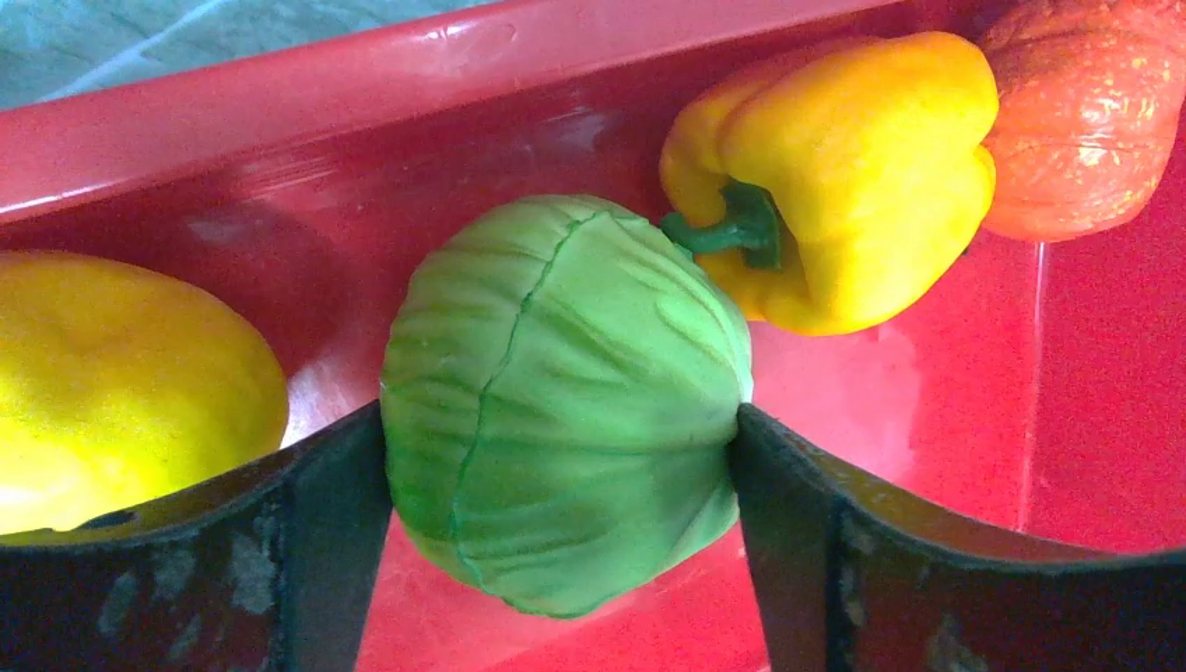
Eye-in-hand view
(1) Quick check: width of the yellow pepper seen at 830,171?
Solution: Roughly 3.3in.
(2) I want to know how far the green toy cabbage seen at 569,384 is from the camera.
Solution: Maybe 4.3in.
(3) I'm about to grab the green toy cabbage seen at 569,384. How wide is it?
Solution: Somewhere near 2.8in.
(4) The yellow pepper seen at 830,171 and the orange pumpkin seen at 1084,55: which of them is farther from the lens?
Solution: The orange pumpkin, I'd say.
